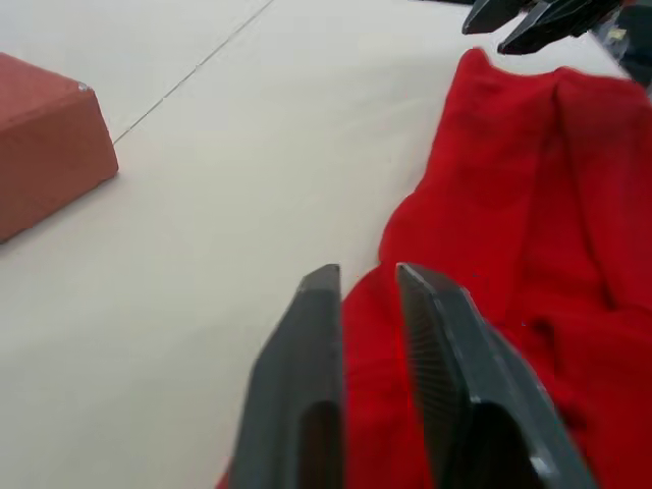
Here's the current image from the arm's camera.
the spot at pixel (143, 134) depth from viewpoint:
260 mm
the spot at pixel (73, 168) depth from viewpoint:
199 mm
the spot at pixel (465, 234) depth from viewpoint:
179 mm
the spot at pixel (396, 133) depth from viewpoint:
287 mm
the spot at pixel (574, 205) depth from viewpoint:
213 mm
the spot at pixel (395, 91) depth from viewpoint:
333 mm
